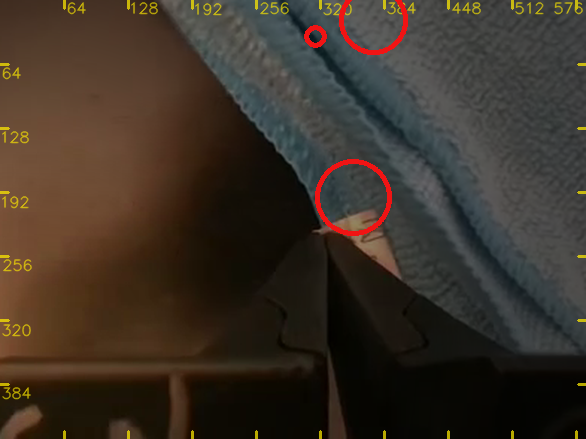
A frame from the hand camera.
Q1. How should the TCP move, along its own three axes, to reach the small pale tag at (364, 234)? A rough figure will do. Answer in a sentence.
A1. The move that takes the tool tip to the small pale tag at (364, 234), in its own frame, is 1 centimeter right, 1 centimeter up and 0 centimeters back.

